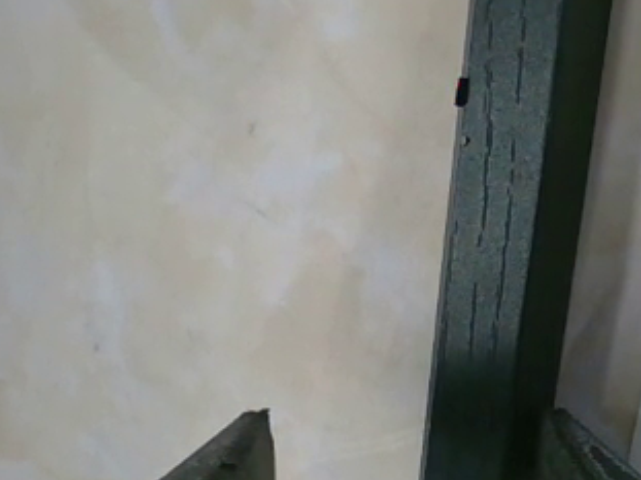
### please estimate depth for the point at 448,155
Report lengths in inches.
6.1 in

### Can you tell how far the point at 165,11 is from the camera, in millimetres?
199 mm

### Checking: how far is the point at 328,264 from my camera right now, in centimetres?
17.6 cm

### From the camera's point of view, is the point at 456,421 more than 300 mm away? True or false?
False

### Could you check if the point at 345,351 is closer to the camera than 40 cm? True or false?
True

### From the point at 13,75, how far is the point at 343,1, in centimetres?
11.1 cm

